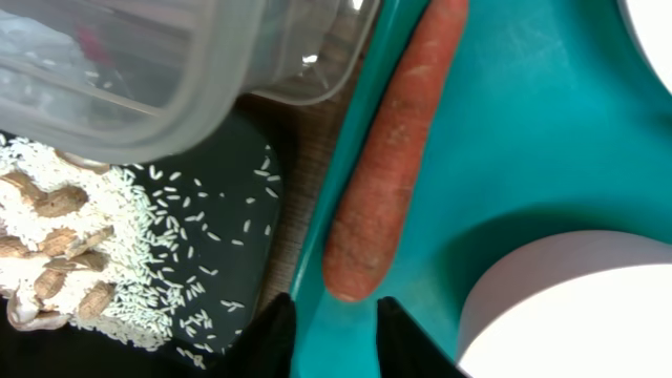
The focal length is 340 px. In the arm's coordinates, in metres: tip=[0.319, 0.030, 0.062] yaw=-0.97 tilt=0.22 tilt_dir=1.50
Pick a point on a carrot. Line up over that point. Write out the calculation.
Carrot: pixel (368, 225)
Spot straight below the gripper: (352, 246)
Offset right in the picture ≈ 0.006 m
Offset up in the picture ≈ 0.008 m
Picture right, in the arm's axes = (cos(yaw), sin(yaw)) = (cos(-0.97), sin(-0.97)) = (0.565, -0.825)
Picture up, in the arm's axes = (-sin(yaw), cos(yaw)) = (0.825, 0.565)
Move = offset right × picture right + offset up × picture up = 0.006 × (0.565, -0.825) + 0.008 × (0.825, 0.565) = (0.010, 0.000) m
Target = tip + move = (0.319, 0.030) + (0.010, 0.000) = (0.329, 0.030) m
Length of the move = √(0.010² + 0.000²) = 0.010 m
Already lined up (within 0.02 m)? 0.010 < 0.02, so yes
